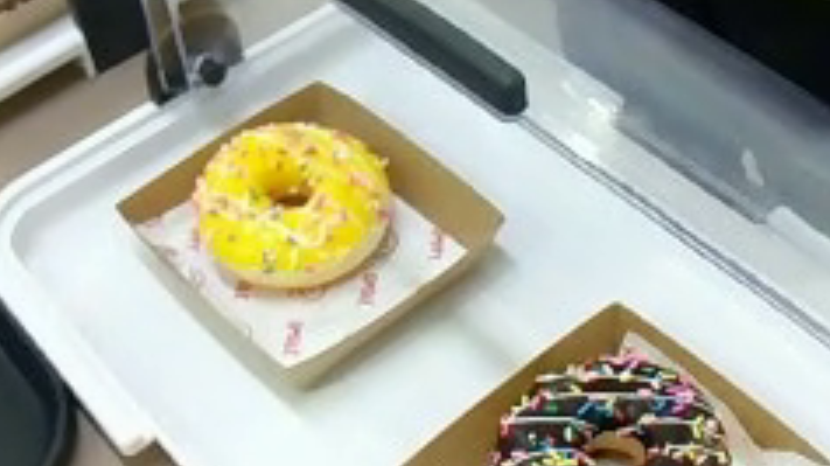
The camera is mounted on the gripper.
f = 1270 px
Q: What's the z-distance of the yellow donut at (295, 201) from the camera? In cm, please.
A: 61.0 centimetres
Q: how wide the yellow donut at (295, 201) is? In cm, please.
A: 9.1 centimetres
